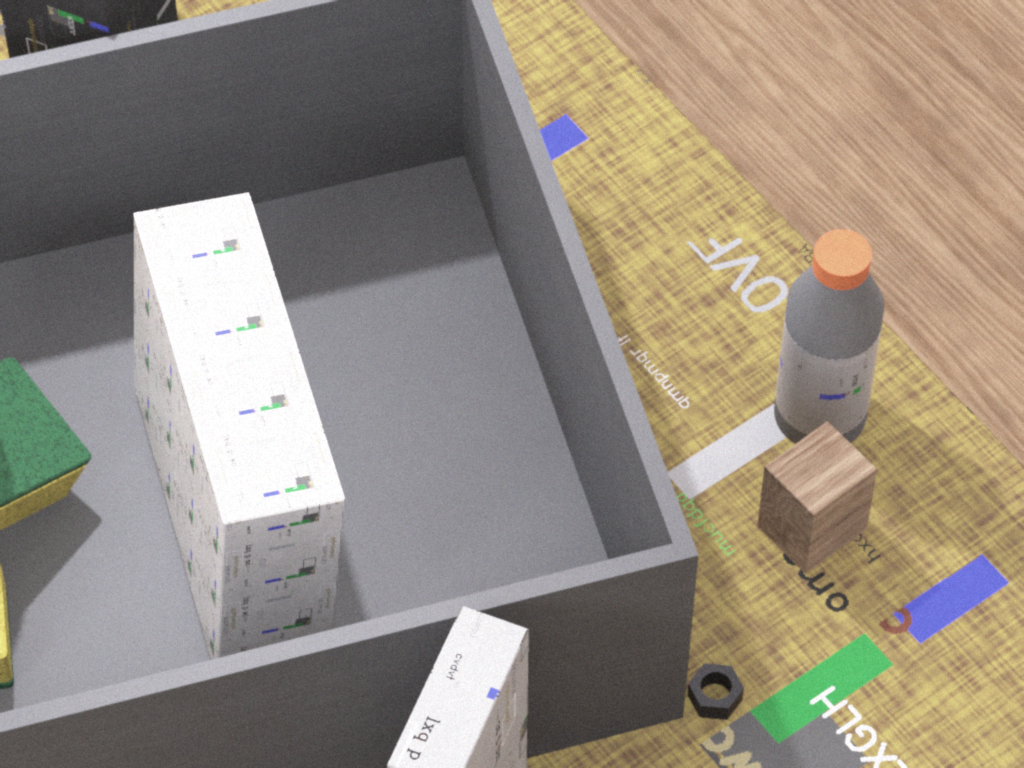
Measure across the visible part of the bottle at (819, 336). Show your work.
Actual span ≈ 5.1 cm
Edges: (783, 332), (878, 344)
Span in the image = √((878 - 783)² + (344 - 332)²) = 96 px
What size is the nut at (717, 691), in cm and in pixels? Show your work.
Actual span ≈ 2.9 cm
Edges: (688, 689), (742, 694)
Span in the image = √((742 - 688)² + (694 - 689)²) = 54 px
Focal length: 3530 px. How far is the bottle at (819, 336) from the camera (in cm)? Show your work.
Distance = focal length · actual span / span in the image = 3530 · 5.1 / 96 = 187.5 cm
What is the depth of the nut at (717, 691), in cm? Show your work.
Distance = focal length · actual span / span in the image = 3530 · 2.9 / 54 = 189.6 cm
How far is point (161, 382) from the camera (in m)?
1.873
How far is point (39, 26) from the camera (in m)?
1.960
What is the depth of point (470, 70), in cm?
198.9
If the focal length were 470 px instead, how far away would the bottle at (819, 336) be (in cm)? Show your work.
Distance = focal length · actual span / span in the image = 470 · 5.1 / 96 = 25.0 cm
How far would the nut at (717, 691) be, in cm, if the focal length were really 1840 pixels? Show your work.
Distance = focal length · actual span / span in the image = 1840 · 2.9 / 54 = 98.8 cm
